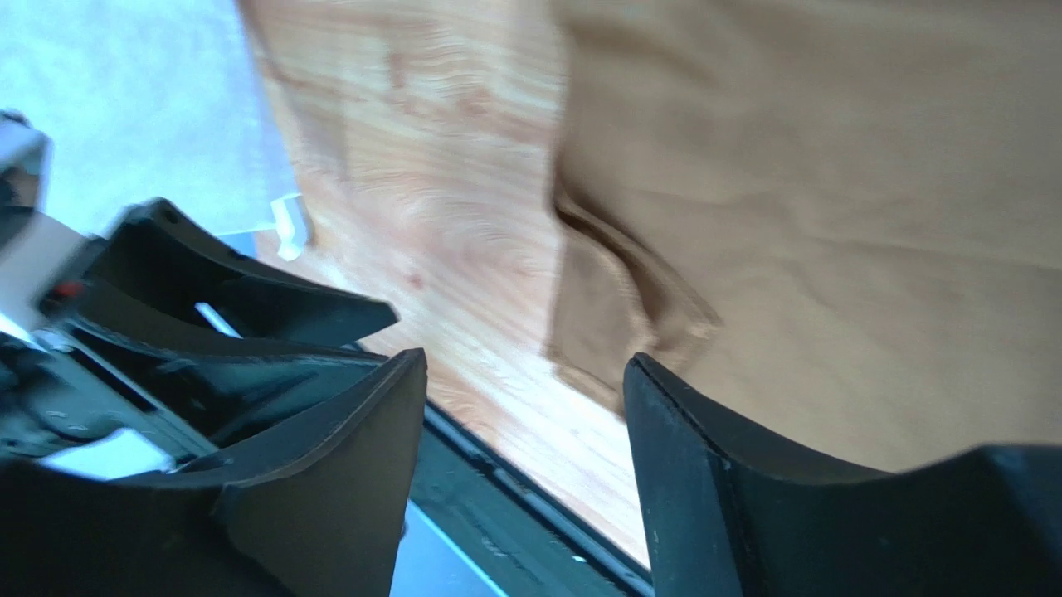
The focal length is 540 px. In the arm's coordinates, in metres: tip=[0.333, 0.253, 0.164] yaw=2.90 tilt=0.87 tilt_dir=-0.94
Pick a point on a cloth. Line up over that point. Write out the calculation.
Cloth: at (809, 191)
Where the gripper would land: (739, 246)
Error right in the picture ≈ 0.027 m
Error up in the picture ≈ 0.029 m
Picture right, in the arm's axes = (cos(yaw), sin(yaw)) = (cos(2.90), sin(2.90)) = (-0.971, 0.239)
Picture up, in the arm's axes = (-sin(yaw), cos(yaw)) = (-0.239, -0.971)
Move = error right * picture right + error up * picture up = 0.027 * (-0.971, 0.239) + 0.029 * (-0.239, -0.971) = (-0.033, -0.022) m
Target = tip + move = (0.333, 0.253) + (-0.033, -0.022) = (0.300, 0.231) m
Length of the move = sqrt((-0.033)^2 + (-0.022)^2) = 0.040 m
Lined up to begin with (within 0.02 m)? 0.040 >= 0.02, so no
